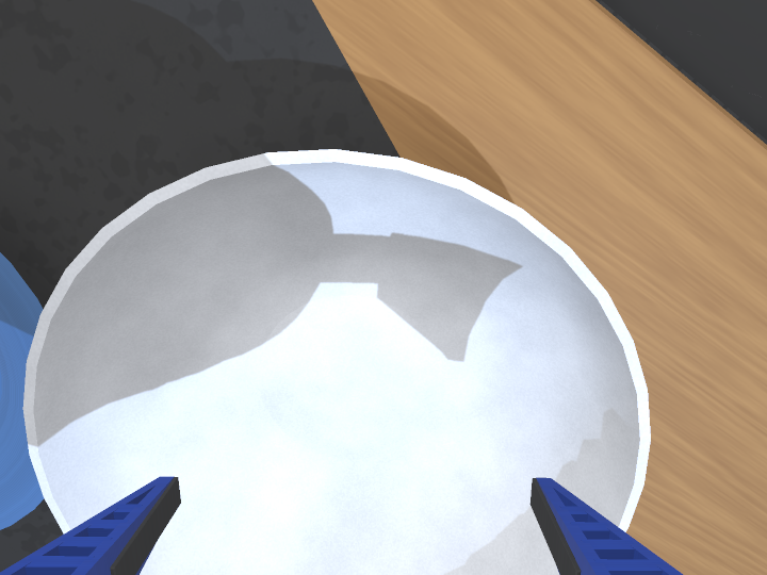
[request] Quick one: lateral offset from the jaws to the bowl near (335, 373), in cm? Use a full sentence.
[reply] The left/right displacement of the bowl near (335, 373) relative to the tool tip is 1.2cm to the left.
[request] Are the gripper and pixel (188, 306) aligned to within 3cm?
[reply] No.
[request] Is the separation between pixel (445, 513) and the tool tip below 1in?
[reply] No.
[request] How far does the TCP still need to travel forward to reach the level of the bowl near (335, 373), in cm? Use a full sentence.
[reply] Counting only the direction the gripper points, the bowl near (335, 373) is ahead of the jaw tips by 5.6cm.
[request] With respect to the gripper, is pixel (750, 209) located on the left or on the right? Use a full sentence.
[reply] The lateral correction needed for pixel (750, 209) is to the right.
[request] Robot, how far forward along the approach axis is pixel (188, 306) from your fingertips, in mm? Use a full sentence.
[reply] In the pointing direction, the distance still to close between the jaws and pixel (188, 306) is 41mm.
